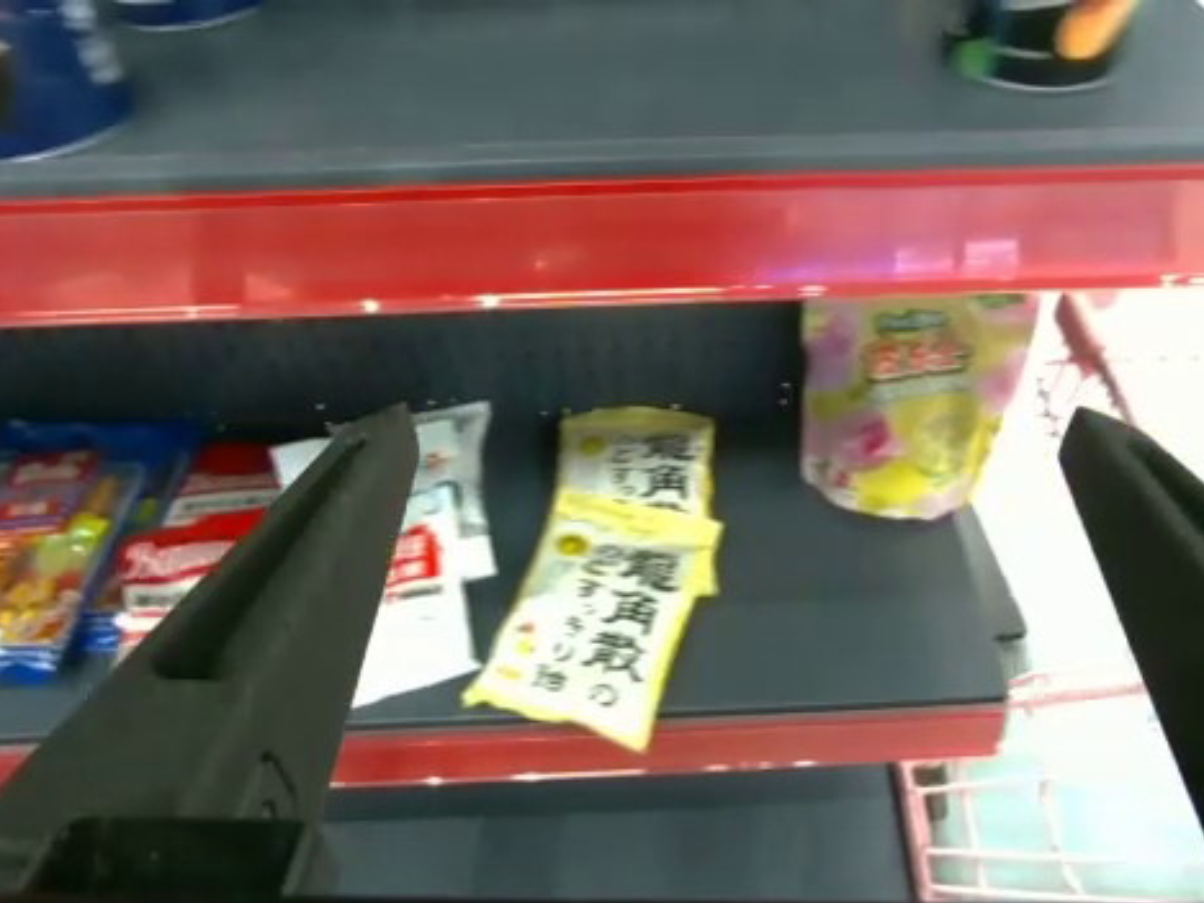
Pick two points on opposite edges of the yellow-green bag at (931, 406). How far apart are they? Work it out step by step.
Actual size ≈ 15.2 cm
Edge pixels: (803, 406), (1007, 406)
Size in the image = 1007 - 803 = 204 px
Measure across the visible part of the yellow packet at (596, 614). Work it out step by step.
Actual size ≈ 12.3 cm
Edge pixels: (523, 585), (675, 647)
Size in the image = √((675 - 523)² + (647 - 585)²) = 164 px
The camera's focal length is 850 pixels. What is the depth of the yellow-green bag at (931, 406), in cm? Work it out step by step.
Distance = focal length × actual size / size in the image = 850 × 15.2 / 204 = 63.3 cm
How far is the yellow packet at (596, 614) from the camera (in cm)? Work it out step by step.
Distance = focal length × actual size / size in the image = 850 × 12.3 / 164 = 63.8 cm
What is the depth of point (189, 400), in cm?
73.6
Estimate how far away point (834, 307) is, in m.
0.630
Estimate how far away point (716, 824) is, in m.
0.910
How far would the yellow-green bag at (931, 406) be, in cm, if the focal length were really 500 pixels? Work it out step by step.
Distance = focal length × actual size / size in the image = 500 × 15.2 / 204 = 37.3 cm
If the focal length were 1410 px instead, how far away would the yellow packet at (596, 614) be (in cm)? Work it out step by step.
Distance = focal length × actual size / size in the image = 1410 × 12.3 / 164 = 105.8 cm
